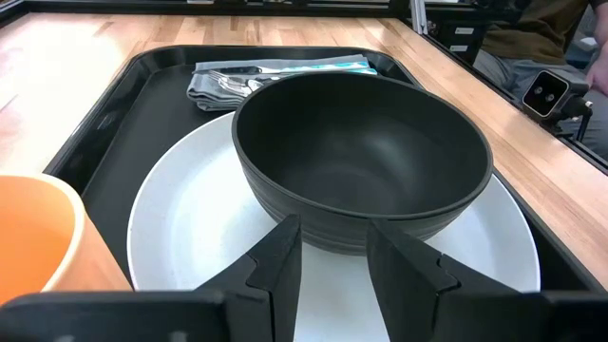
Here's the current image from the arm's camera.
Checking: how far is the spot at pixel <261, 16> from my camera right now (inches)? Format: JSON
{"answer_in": 24.8}
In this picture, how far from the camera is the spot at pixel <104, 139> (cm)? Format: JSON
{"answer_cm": 29.7}
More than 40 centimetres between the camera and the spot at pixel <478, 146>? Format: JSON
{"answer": false}
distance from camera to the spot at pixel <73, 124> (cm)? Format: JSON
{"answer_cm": 31.9}
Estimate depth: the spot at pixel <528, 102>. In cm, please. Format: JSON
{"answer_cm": 37.1}
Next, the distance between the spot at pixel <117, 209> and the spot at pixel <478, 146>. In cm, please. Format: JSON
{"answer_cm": 26.1}
